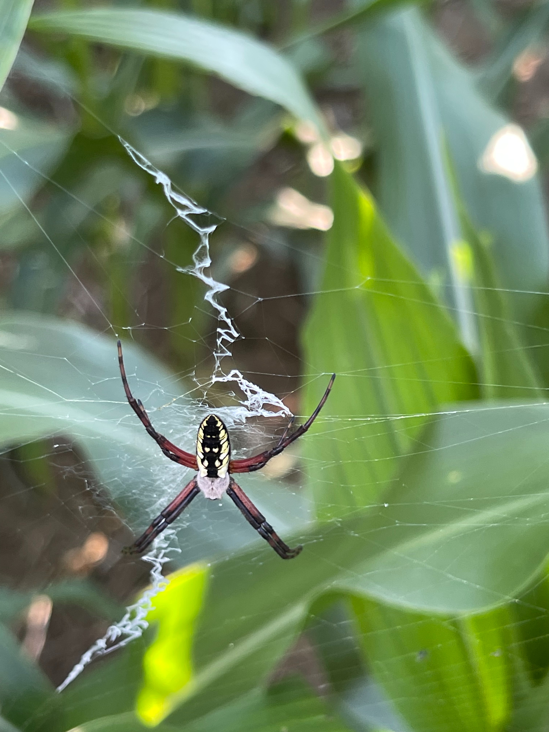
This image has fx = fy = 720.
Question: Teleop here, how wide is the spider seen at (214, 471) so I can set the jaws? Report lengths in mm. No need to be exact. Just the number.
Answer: 52

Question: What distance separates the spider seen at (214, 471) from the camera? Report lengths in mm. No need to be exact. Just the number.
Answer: 163

